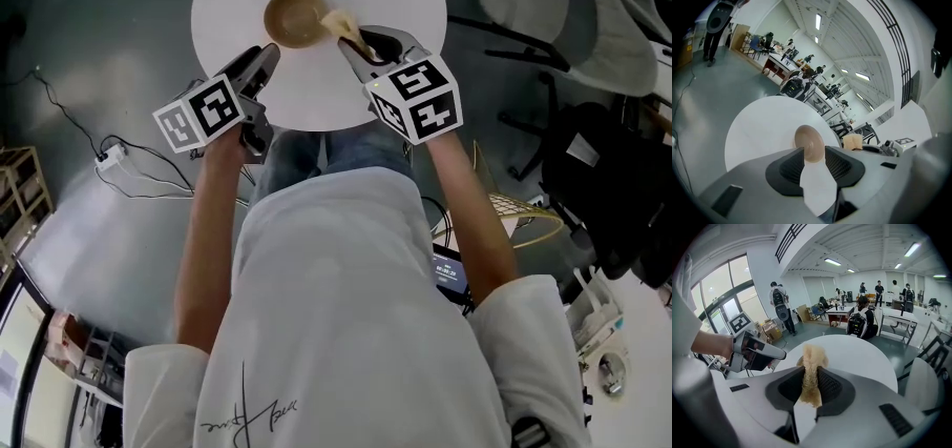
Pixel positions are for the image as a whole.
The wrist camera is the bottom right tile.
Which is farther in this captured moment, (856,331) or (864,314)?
(856,331)

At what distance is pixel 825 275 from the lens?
375.2cm

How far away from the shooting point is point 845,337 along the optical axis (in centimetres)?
35.0

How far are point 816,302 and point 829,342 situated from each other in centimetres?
424.3

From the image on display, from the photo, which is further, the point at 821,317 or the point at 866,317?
the point at 821,317

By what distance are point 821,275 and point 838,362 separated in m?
5.358

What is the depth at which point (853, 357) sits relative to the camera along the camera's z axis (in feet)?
0.779

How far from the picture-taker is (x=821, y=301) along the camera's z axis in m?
4.114

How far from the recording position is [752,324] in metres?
0.151

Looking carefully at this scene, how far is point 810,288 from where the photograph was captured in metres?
3.510

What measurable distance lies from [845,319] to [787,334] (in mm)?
2045

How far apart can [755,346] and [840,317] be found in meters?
1.883

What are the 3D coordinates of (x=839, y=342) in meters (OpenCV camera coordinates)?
(0.149, 0.037, 0.341)

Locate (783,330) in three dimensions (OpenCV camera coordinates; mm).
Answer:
(-1292, -206, 2881)

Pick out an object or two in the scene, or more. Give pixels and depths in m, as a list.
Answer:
- hall [860, 318]: 0.855 m
- sponge [813, 355]: 0.100 m

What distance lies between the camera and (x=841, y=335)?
0.376 m

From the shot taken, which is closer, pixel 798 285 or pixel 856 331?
pixel 856 331

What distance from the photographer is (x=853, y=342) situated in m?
0.305
